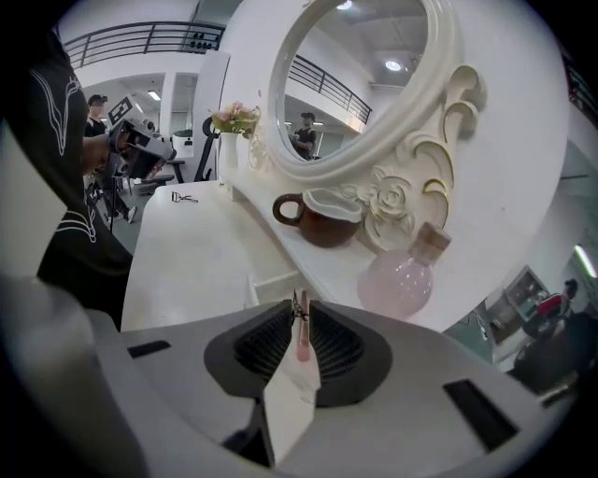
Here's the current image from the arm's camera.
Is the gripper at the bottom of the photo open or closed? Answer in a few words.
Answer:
It looks closed.
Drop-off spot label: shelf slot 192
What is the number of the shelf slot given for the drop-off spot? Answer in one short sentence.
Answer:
The drop-off spot is shelf slot 192.
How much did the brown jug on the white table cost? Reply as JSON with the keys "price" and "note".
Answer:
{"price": null, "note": "The photo doesn't show what the jug cost, so I can't tell."}
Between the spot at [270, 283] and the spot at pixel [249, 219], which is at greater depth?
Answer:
The spot at pixel [249, 219]
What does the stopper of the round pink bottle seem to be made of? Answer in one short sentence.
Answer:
The stopper seems to be made of cork or wood.
